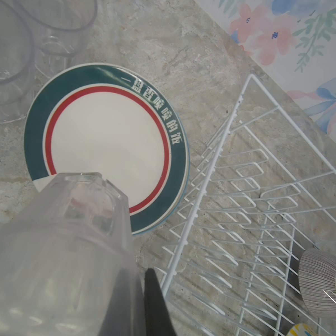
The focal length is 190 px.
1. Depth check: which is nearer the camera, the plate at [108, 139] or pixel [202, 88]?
The plate at [108, 139] is nearer the lens.
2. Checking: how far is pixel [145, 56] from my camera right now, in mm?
Somewhere near 337 mm.
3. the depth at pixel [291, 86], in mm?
Maybe 553 mm.
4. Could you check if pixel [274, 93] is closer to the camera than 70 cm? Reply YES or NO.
YES.
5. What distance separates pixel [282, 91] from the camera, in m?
Roughly 0.559 m from the viewpoint.
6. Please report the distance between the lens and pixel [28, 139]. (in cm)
Approximately 16.8 cm.
